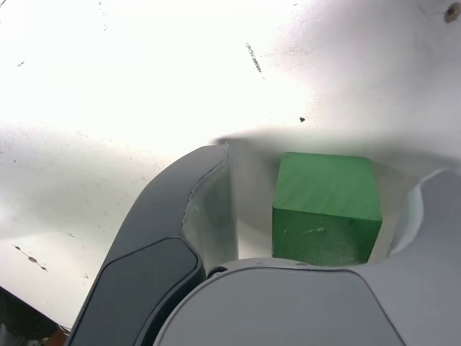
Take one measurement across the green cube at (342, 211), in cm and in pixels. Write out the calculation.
Physical span ≈ 3.9 cm
Endpoints: (272, 206), (381, 214)
Apparent span = sqrt((381 - 272)^2 + (214 - 206)^2) = 109 px
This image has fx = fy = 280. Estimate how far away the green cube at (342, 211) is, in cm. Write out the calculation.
Distance = focal length * physical span / apparent span = 280 * 3.9 / 109 = 10.0 cm
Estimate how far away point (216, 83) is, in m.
0.125
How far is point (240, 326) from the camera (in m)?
0.051
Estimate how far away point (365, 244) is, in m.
0.105
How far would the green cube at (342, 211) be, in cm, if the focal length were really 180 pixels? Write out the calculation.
Distance = focal length * physical span / apparent span = 180 * 3.9 / 109 = 6.4 cm
